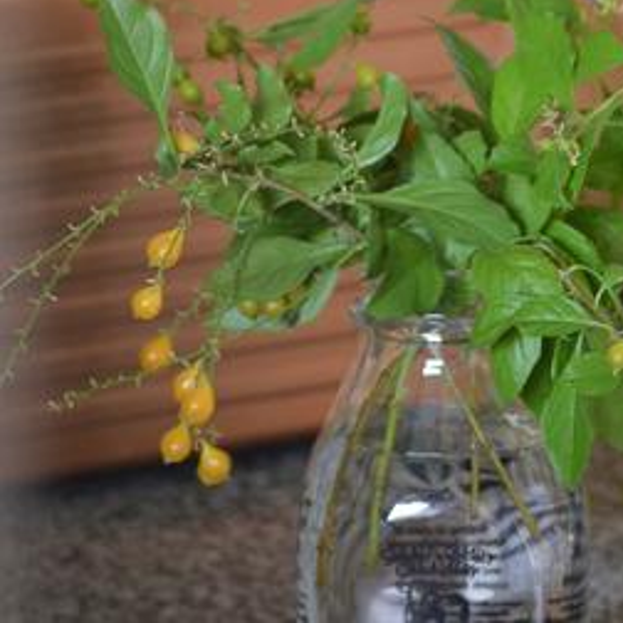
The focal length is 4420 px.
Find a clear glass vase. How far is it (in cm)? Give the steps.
Location: (436, 495)
Endpoints: (364, 325), (493, 621)
Size in pixels = sqrt((493 - 364)**2 + (621 - 325)**2) = 323 px
Physical size ~ 12.0 cm
Depth = focal length * physical size / size in pixels = 4420 * 12.0 / 323 = 164.2 cm
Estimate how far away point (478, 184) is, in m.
1.623
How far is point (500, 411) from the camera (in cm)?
164.1
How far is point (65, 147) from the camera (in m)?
1.881
